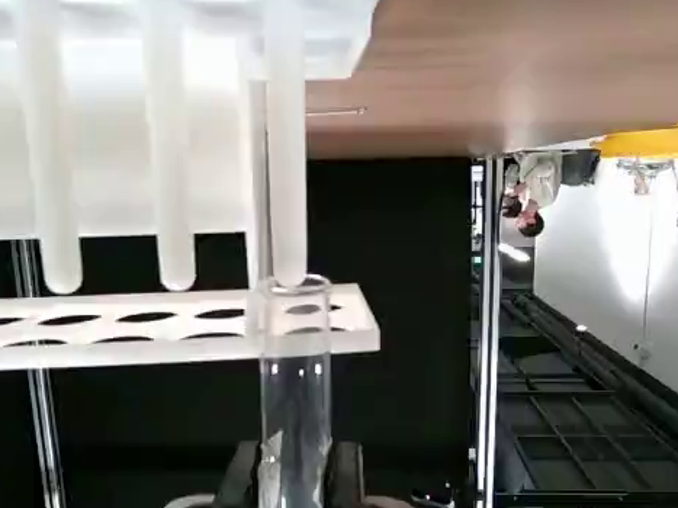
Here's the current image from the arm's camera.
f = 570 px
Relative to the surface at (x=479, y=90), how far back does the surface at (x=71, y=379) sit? 109.6cm
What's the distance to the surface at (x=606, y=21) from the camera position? 18.9cm
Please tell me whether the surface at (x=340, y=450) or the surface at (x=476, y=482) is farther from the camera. the surface at (x=476, y=482)
